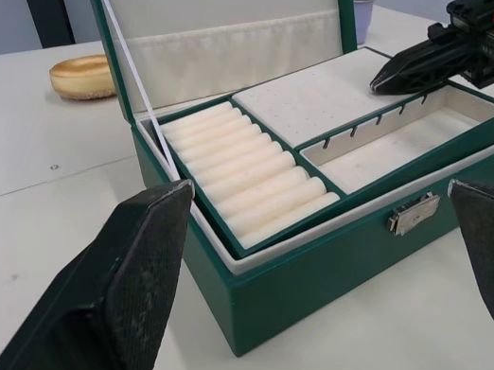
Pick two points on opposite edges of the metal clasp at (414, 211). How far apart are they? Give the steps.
Physical size ≈ 3.4 cm
Edges: (389, 229), (437, 196)
Size in pixels = √((437 - 389)² + (229 - 196)²) = 58 px
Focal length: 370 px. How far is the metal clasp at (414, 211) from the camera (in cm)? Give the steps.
Depth = focal length · physical size / size in pixels = 370 · 3.4 / 58 = 21.7 cm
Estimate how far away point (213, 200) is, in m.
0.202
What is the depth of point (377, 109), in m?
0.260
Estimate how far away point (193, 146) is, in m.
0.251
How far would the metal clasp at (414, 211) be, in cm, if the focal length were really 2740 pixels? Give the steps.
Depth = focal length · physical size / size in pixels = 2740 · 3.4 / 58 = 160.6 cm
